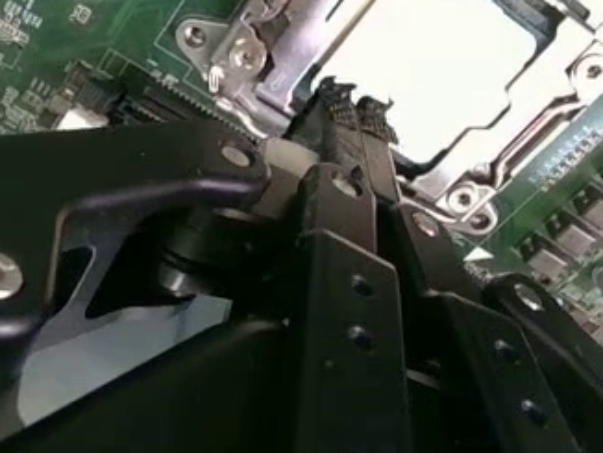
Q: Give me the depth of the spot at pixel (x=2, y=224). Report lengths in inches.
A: ~3.0 in
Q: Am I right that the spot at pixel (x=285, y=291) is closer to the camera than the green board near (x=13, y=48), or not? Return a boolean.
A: true
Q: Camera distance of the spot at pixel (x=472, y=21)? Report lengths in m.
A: ~0.165 m
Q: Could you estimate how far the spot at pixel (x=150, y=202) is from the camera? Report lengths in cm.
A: ~9.5 cm
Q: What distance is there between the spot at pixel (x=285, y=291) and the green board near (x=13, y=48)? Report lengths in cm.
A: ~12.0 cm
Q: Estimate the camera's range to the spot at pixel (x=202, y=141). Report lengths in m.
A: ~0.109 m
